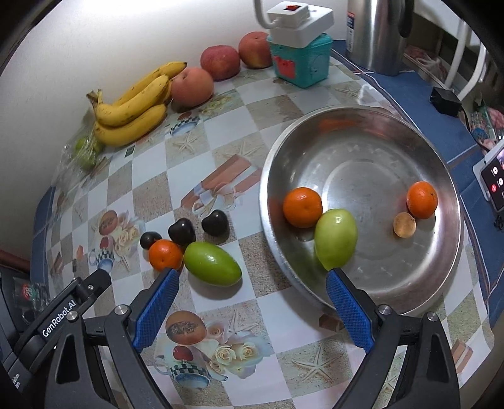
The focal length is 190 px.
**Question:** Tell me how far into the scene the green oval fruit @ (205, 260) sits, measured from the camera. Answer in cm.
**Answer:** 15.8 centimeters

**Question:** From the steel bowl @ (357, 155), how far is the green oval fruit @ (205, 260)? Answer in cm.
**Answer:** 19.7 centimeters

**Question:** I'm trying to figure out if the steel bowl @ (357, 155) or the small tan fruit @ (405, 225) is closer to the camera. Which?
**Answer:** the small tan fruit

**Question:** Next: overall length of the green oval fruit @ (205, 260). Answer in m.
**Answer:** 0.055 meters

